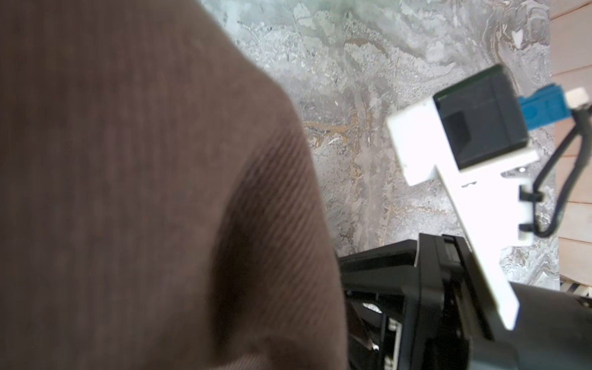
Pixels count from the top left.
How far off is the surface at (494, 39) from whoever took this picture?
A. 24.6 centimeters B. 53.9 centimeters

A

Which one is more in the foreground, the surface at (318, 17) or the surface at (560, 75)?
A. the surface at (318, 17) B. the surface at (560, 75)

A

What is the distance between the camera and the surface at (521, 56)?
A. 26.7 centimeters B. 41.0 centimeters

A

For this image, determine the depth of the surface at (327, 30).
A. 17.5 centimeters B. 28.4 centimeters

A

